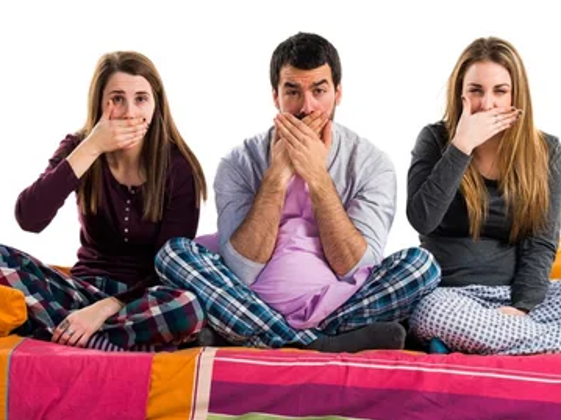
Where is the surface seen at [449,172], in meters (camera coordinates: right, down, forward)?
(0.52, -0.12, 4.40)

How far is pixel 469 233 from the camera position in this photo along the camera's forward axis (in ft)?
15.0

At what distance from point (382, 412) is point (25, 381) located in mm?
990

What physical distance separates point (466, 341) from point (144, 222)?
3.65 feet

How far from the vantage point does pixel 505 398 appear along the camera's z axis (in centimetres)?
393

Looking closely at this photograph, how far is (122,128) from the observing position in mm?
4443

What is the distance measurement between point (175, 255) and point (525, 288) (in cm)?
110

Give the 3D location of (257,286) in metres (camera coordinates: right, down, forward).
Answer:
(-0.07, 0.24, 4.39)

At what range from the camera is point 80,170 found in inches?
174

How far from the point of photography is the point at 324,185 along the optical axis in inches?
173

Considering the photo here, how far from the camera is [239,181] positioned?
4551 millimetres

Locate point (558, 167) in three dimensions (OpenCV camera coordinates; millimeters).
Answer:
(906, -137, 4611)

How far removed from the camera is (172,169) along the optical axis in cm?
456

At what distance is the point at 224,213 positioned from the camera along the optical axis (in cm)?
452

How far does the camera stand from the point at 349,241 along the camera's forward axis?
4351mm

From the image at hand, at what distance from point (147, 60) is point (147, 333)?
0.94 m

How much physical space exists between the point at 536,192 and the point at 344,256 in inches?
26.9

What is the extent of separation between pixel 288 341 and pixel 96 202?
32.7 inches
